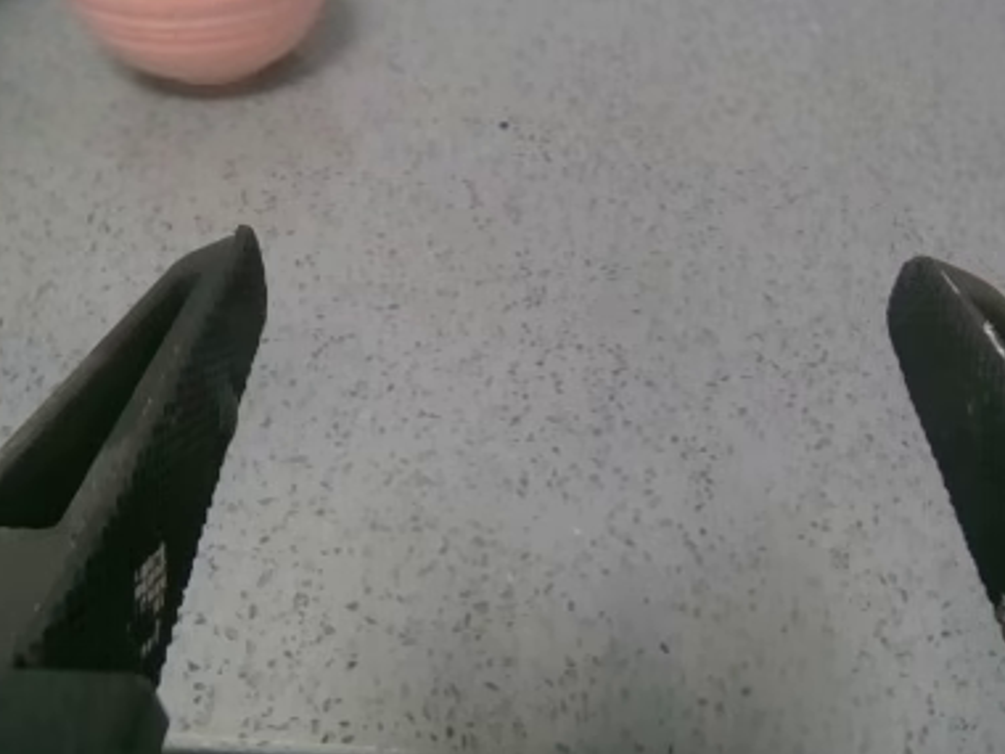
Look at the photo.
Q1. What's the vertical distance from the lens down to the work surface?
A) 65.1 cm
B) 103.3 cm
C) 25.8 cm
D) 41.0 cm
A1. C

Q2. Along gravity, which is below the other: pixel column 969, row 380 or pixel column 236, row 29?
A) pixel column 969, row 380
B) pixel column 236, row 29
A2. B

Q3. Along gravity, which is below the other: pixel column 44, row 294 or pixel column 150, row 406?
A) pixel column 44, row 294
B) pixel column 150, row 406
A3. A

